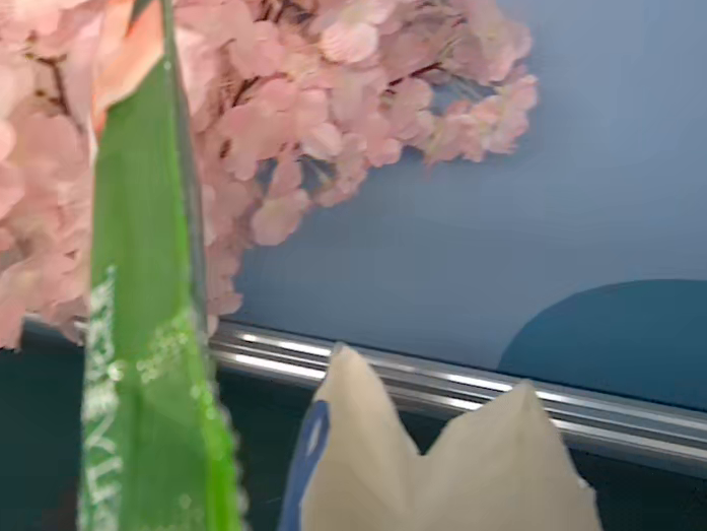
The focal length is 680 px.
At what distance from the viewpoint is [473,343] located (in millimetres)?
703

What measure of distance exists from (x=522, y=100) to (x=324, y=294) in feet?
0.930

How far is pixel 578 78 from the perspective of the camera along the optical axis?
0.556 meters

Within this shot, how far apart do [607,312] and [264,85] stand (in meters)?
0.425

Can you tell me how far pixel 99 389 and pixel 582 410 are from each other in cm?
65.2

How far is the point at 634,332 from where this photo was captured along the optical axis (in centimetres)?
67.6

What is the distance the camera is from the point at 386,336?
0.712 m

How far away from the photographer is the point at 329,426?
38.4 cm

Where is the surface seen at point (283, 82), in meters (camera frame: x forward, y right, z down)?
(0.343, -0.036, -0.086)

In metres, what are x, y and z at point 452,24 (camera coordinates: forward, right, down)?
(0.468, 0.059, -0.147)

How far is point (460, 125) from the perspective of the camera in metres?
0.483

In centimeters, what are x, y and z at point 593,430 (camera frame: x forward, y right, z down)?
(67.8, 18.9, 12.7)

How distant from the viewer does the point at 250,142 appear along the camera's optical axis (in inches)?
13.57

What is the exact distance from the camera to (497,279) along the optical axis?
66.2cm

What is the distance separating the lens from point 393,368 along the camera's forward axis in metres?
0.688

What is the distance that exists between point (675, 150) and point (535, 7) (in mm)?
146
